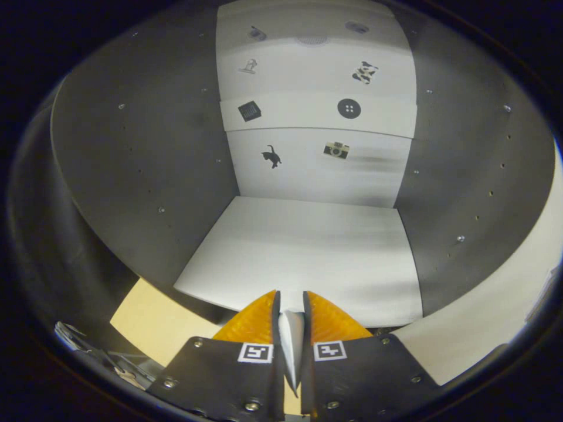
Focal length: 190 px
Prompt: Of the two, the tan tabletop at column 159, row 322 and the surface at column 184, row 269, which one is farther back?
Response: the tan tabletop at column 159, row 322

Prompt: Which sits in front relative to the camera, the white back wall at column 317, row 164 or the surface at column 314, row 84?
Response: The surface at column 314, row 84 is in front.

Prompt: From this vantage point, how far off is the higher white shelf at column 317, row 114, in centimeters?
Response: Roughly 28.3 cm.

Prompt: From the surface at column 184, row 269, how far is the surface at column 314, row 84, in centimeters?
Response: Somewhere around 39.2 cm.

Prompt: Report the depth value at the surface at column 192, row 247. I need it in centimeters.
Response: Looks like 27.6 cm.

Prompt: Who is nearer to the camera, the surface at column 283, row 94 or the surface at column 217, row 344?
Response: Pretty sure it's the surface at column 217, row 344.

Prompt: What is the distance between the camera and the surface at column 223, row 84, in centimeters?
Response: I'd say 27.0 cm.

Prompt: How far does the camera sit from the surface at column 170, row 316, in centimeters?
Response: Depth: 43.9 cm.

